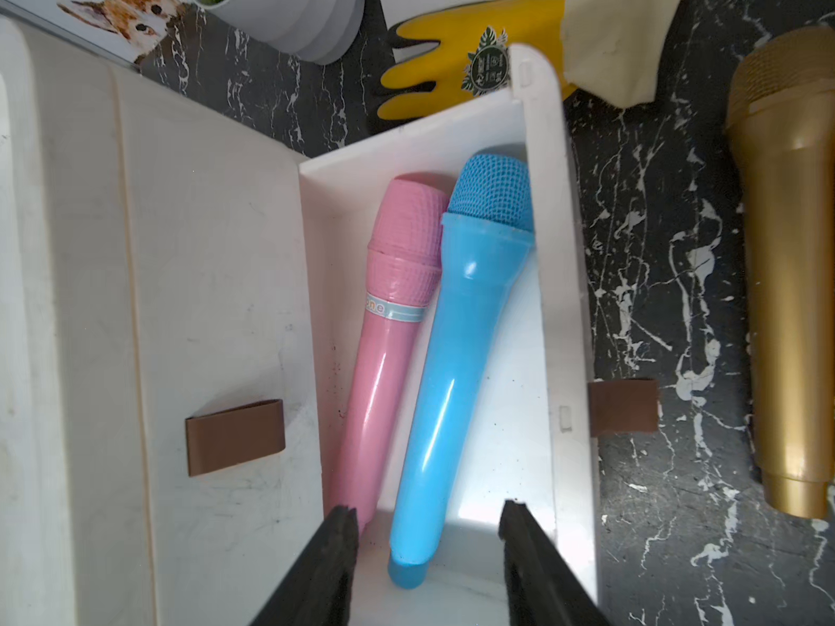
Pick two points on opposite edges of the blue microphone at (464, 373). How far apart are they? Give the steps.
Physical span ~ 20.8 cm
Edge pixels: (436, 551), (500, 156)
Span in the image = sqrt((500 - 436)**2 + (551 - 156)**2) = 400 px
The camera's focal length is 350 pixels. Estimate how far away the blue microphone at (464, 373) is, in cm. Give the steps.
Depth = focal length * physical span / span in the image = 350 * 20.8 / 400 = 18.2 cm
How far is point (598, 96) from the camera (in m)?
0.235
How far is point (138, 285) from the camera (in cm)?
12.5
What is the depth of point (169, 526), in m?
0.127
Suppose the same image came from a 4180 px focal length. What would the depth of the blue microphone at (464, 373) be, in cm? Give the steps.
Depth = focal length * physical span / span in the image = 4180 * 20.8 / 400 = 217.4 cm
